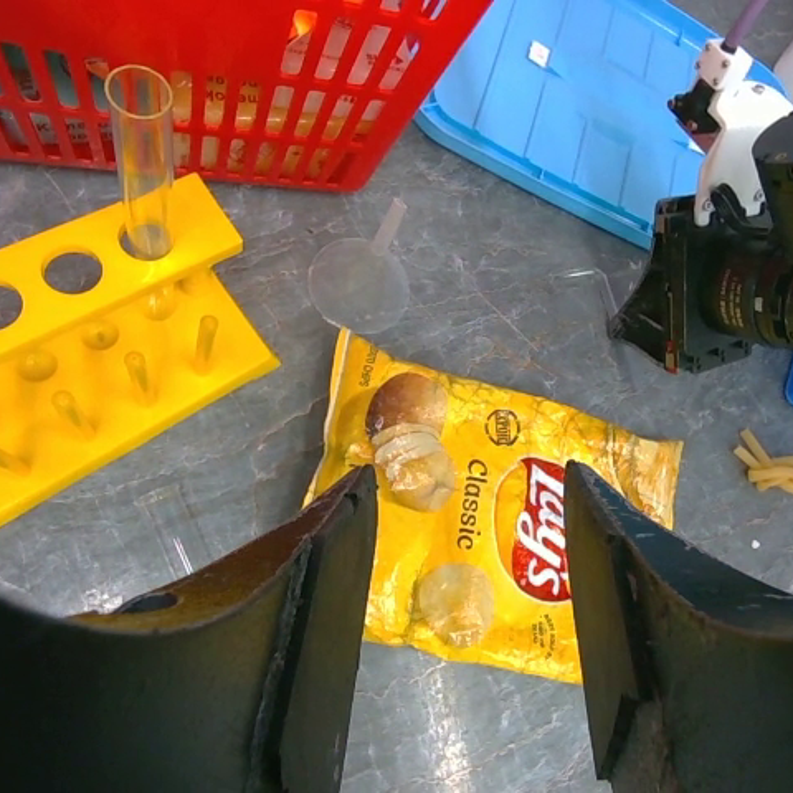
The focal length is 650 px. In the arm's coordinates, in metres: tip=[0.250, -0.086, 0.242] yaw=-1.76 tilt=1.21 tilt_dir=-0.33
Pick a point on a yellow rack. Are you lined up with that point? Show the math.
Yellow rack: at (71, 356)
Where the gripper would land if lowered straight down: (320, 556)
Error right in the image ≈ -0.134 m
Error up in the image ≈ 0.093 m
Image right, in the arm's axes = (cos(yaw), sin(yaw)) = (cos(-1.76), sin(-1.76)) = (-0.188, -0.982)
Image up, in the arm's axes = (-sin(yaw), cos(yaw)) = (0.982, -0.188)
Move = error right × image right + error up × image up = -0.134 × (-0.188, -0.982) + 0.093 × (0.982, -0.188) = (0.117, 0.114) m
New position = tip + move = (0.250, -0.086) + (0.117, 0.114) = (0.367, 0.028) m
Distance to move = √(0.117² + 0.114²) = 0.163 m
Lined up (within 0.02 m)? 0.163 ≥ 0.02, so no
